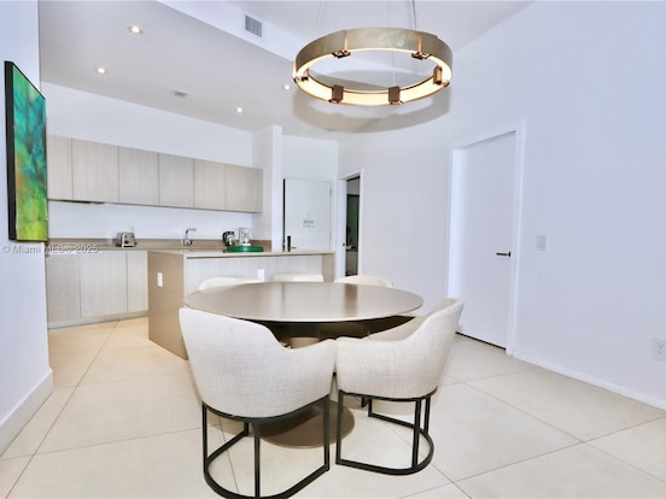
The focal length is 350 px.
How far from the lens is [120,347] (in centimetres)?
325

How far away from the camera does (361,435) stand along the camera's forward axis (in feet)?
6.15

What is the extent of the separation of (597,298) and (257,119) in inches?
177

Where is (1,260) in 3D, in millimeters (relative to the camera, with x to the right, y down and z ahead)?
(-1624, 56, 1717)

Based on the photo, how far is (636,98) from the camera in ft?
7.68

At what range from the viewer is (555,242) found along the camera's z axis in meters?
2.84

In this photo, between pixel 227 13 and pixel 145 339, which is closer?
pixel 227 13

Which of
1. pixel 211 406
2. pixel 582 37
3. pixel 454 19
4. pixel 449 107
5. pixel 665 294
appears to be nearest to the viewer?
pixel 211 406

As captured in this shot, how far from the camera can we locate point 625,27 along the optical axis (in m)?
2.39

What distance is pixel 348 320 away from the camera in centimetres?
147

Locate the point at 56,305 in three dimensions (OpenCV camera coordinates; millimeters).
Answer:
(-2958, 598, 3746)

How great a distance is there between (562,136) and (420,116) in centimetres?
184

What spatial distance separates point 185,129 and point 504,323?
4767mm

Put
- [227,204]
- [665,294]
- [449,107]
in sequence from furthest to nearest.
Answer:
[227,204]
[449,107]
[665,294]

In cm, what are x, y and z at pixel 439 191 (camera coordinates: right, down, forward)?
(120, -66, 401)

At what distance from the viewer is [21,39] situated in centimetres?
193

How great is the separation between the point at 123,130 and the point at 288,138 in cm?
239

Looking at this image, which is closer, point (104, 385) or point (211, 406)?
point (211, 406)

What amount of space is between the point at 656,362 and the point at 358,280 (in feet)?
6.48

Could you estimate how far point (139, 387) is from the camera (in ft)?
7.95

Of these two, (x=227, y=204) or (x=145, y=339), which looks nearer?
(x=145, y=339)

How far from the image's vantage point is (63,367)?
2.75 m

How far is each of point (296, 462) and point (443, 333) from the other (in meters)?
0.90
